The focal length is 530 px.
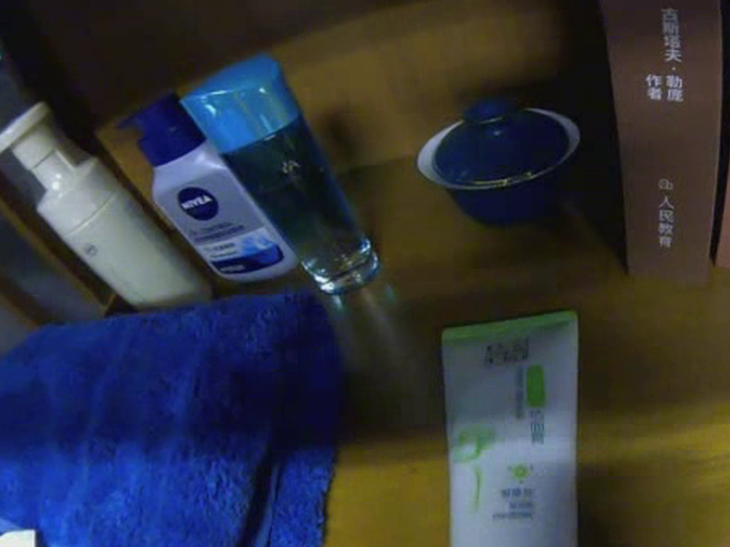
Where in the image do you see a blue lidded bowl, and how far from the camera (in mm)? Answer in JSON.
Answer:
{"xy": [497, 157], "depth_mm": 234}

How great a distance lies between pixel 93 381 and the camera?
19.9cm

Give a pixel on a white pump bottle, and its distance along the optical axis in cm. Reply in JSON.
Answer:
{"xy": [93, 214], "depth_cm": 25.1}

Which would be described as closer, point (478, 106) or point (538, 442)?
point (538, 442)

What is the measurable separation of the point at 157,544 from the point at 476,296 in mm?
172

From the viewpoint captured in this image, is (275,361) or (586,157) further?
(586,157)

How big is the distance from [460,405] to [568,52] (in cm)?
24.0

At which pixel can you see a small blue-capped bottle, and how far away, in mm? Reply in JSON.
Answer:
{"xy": [206, 198], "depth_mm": 265}

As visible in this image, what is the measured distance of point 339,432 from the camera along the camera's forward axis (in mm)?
208

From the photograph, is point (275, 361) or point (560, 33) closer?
point (275, 361)

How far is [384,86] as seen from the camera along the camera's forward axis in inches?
12.46

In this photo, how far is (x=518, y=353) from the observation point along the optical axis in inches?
7.67

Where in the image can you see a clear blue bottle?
(287, 173)

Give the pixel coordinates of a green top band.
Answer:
[510,329]

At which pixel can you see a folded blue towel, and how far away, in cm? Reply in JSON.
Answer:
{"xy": [157, 465], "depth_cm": 15.8}

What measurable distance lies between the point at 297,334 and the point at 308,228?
0.063m

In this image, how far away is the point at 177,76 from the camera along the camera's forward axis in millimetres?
321

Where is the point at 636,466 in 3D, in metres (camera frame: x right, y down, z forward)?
(0.089, 0.073, 0.148)

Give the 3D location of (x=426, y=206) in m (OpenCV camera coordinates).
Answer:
(0.033, -0.044, 0.298)

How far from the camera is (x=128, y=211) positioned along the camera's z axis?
0.882 ft

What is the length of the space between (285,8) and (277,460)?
10.89 inches

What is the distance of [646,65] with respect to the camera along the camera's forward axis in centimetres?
13.4

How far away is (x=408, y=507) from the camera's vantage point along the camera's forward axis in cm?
17.3
